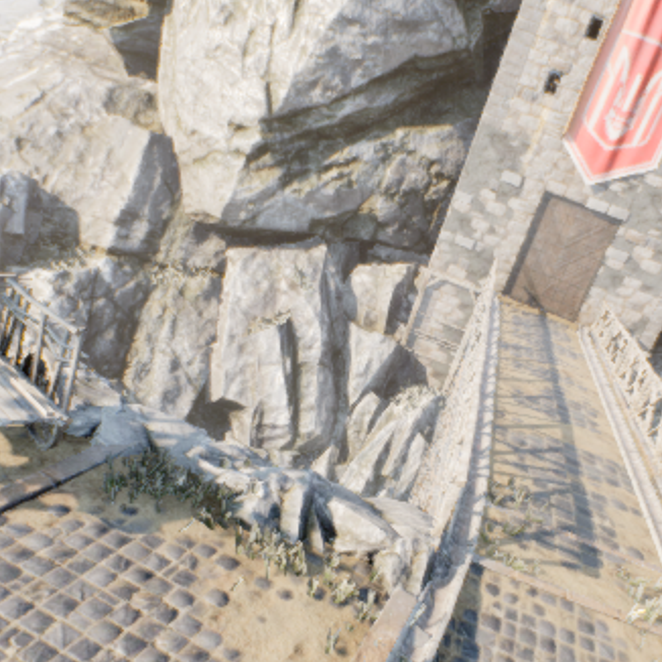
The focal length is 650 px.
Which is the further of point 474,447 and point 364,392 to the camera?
point 364,392

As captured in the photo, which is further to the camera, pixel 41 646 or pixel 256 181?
pixel 256 181

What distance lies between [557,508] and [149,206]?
21548 millimetres

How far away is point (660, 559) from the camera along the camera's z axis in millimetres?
9208

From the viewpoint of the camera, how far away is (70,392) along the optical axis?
6942 mm

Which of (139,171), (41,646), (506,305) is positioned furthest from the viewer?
(139,171)

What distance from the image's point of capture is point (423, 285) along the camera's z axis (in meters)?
25.4

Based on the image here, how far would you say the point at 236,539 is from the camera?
7079 mm

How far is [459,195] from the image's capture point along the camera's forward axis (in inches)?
963

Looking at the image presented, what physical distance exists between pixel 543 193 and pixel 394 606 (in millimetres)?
20262

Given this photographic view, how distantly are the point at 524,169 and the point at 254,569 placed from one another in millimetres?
20346

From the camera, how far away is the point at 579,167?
23035 millimetres

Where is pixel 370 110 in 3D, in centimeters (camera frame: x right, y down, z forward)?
(158, -781, 2518)

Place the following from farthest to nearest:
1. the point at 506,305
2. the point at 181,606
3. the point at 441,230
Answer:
the point at 441,230
the point at 506,305
the point at 181,606

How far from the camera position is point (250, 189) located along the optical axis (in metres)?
25.6

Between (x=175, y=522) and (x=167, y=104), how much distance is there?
24536 millimetres

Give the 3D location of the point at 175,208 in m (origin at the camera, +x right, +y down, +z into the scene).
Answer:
(-6.02, -4.63, 27.58)

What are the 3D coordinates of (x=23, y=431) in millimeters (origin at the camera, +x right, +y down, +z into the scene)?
(-3677, 1269, 8117)

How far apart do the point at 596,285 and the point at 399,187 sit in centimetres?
838

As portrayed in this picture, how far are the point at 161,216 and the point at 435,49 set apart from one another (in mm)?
12017

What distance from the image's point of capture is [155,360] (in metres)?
25.5

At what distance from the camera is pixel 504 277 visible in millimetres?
24720
